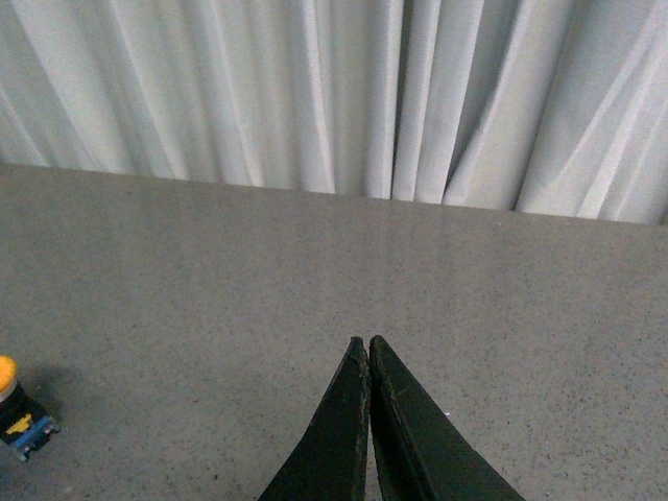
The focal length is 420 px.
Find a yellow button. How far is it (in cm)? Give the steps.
Position in the image: (7, 365)
Opposite edges: (8, 357), (8, 387)
Apparent size = 387 - 357 = 30 px
Real size: about 2.1 cm
Distance = focal length * real size / apparent size = 420 * 2.1 / 30 = 29.4 cm
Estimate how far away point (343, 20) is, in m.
0.509
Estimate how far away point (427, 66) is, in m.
0.483
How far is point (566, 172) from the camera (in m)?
0.518
